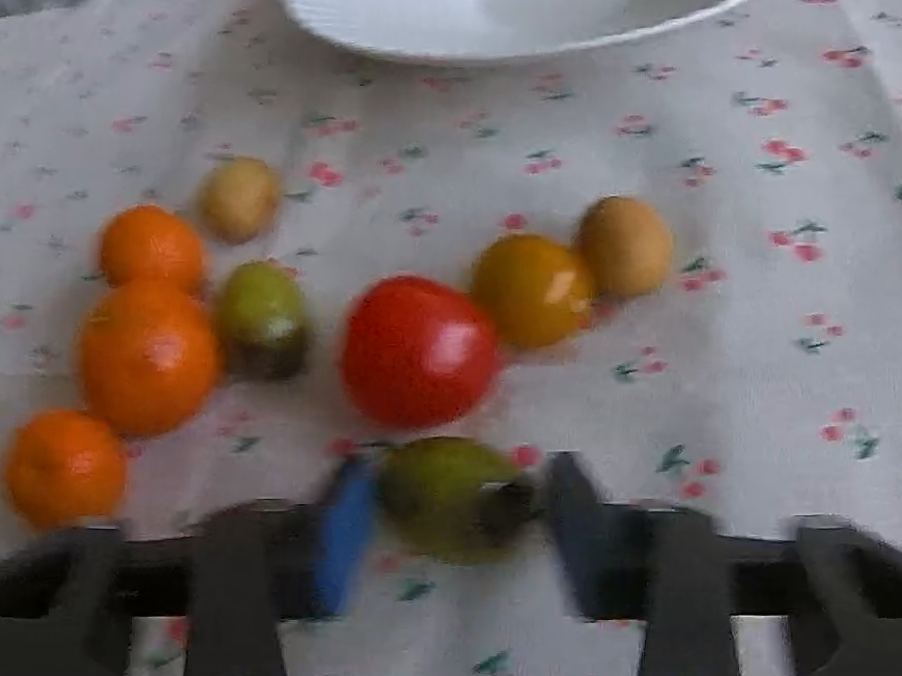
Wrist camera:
Prompt: To move the tan fruit at pixel (627, 246) away from the middle of the image, do I slide it right or left?
Response: Right.

Prompt: If I tell a helper to swap the tan fruit at pixel (627, 246) with the green oval fruit at pixel (258, 306), in which direction would they carry the tan fruit at pixel (627, 246) across the image, right or left?
Response: Left.

Prompt: Suppose two copies of the green oval fruit at pixel (258, 306) slid sideways at the same speed in opposite directions. Which way, left or right, is the one that exits the photo first going?
Response: Left.

